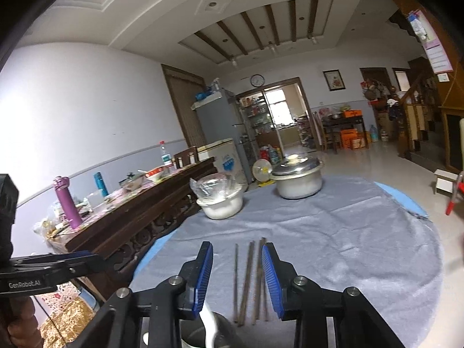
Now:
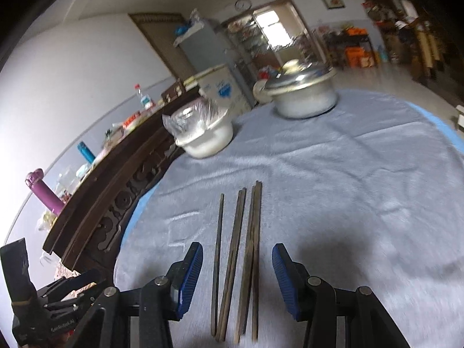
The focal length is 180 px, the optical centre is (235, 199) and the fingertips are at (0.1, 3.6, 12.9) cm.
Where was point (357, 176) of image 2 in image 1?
[328, 234]
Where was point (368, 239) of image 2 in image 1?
[331, 264]
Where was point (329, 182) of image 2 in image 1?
[310, 238]
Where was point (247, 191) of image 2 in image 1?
[256, 243]
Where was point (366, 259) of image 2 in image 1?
[330, 273]
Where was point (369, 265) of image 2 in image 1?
[333, 276]
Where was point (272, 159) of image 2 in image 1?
[273, 225]
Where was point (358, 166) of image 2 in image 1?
[329, 228]
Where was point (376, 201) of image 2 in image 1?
[338, 246]
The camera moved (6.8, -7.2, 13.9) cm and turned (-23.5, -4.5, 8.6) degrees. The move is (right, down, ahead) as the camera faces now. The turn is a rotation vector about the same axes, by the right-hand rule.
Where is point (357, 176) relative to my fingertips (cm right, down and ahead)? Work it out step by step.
Same point in image 1: (328, 234)
Lens distortion: too large to triangulate
Depth by eye ≈ 21.1 cm
Right of the camera ≈ 17.4 cm
Down from the camera ≈ -3.3 cm
From the fingertips = (right, down, depth) - fingertips = (17.4, -3.3, 21.1) - (0.1, 3.6, 12.9) = (17.3, -6.9, 8.2) cm
Between the fingers? no
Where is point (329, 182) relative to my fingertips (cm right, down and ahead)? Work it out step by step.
Same point in image 1: (310, 238)
Lens distortion: too large to triangulate
Depth by eye ≈ 23.3 cm
Right of the camera ≈ 13.6 cm
Down from the camera ≈ -2.4 cm
From the fingertips = (right, down, depth) - fingertips = (13.6, -2.4, 23.3) - (0.1, 3.6, 12.9) = (13.5, -6.0, 10.4) cm
Between the fingers? no
